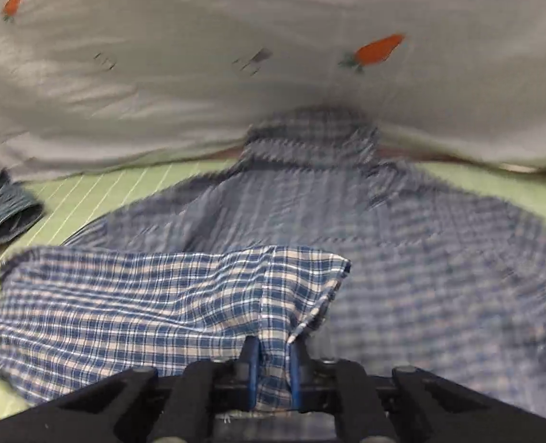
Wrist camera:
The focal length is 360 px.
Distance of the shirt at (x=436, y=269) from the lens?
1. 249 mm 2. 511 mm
1.
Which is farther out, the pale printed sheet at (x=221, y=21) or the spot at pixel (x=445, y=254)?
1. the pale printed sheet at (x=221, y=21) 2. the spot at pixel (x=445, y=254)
1.
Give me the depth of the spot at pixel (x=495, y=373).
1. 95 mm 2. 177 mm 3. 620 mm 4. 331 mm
2.
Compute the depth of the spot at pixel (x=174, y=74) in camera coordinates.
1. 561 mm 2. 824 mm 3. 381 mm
3.
